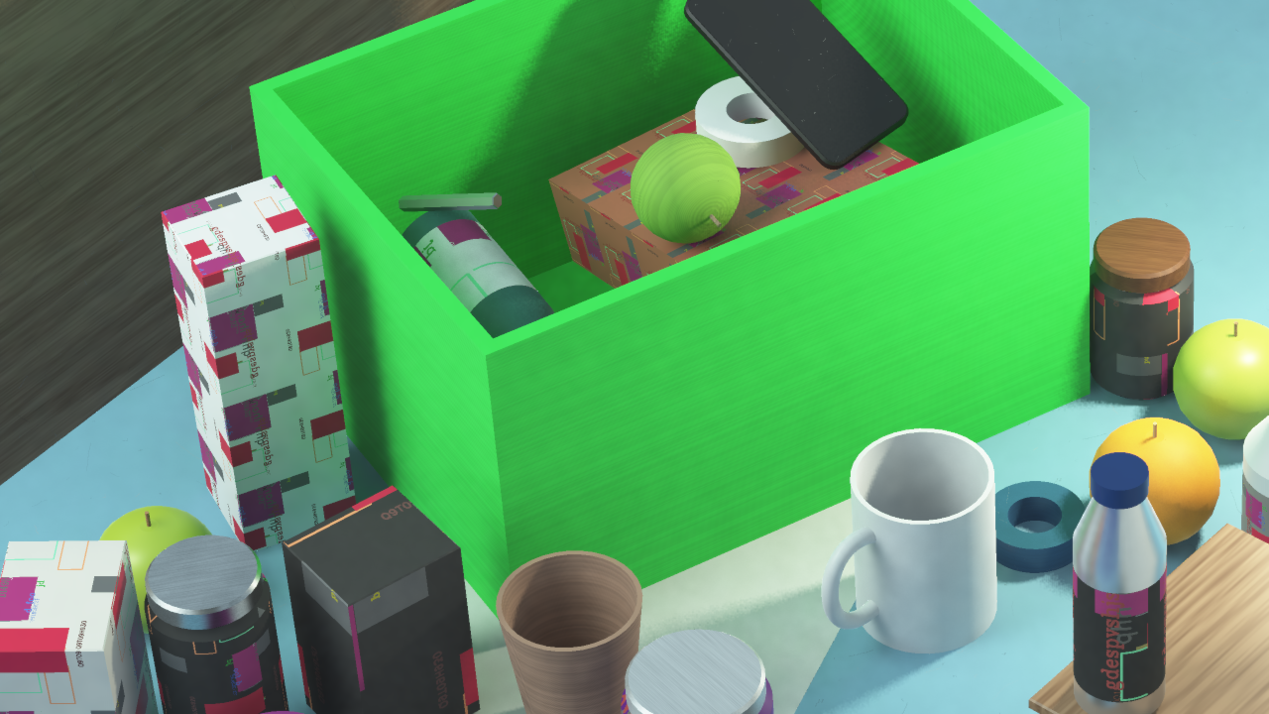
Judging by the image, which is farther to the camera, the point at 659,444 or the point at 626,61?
the point at 626,61

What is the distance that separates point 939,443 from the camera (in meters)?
2.686

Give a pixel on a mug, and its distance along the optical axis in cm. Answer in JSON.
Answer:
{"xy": [919, 542], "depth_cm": 263.2}

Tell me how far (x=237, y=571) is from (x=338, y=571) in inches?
2.29

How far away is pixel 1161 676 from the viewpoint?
248.6 centimetres

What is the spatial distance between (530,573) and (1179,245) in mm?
464

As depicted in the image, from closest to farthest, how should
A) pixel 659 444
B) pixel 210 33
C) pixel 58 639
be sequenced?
pixel 58 639
pixel 659 444
pixel 210 33

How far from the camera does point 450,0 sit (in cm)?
335.2

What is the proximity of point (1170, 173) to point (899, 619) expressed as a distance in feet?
1.560

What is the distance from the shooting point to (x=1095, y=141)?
119.88 inches

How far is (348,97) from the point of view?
2.811 m

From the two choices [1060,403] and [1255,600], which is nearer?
[1255,600]

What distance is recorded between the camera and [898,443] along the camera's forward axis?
2686mm

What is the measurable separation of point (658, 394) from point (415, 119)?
29.0 cm

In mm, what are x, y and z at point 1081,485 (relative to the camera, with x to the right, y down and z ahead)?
(268, 77, 2789)

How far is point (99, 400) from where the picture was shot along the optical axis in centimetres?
320.8

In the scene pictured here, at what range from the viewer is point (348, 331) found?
278.6cm

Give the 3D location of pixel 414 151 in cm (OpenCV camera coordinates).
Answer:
(-13.5, -12.6, 286.1)
